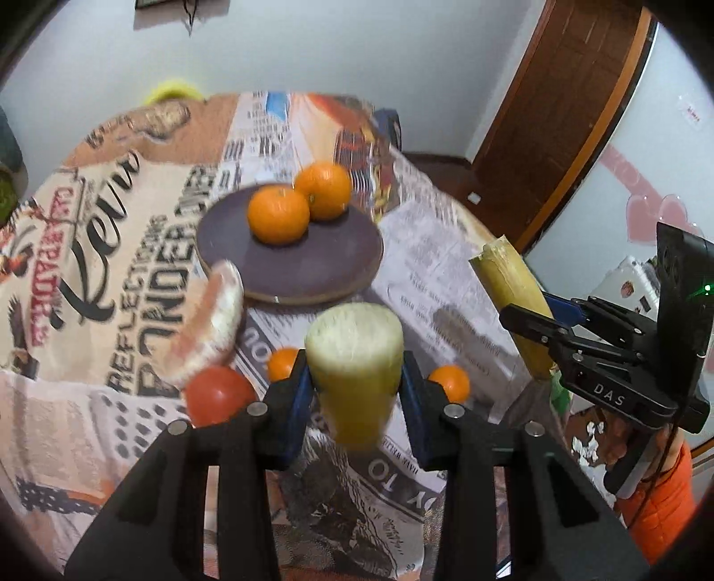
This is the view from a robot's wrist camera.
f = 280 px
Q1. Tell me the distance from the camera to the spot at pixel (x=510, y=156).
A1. approx. 1644 mm

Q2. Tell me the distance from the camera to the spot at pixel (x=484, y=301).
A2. approx. 302 mm

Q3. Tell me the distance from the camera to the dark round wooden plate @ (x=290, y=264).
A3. approx. 261 mm

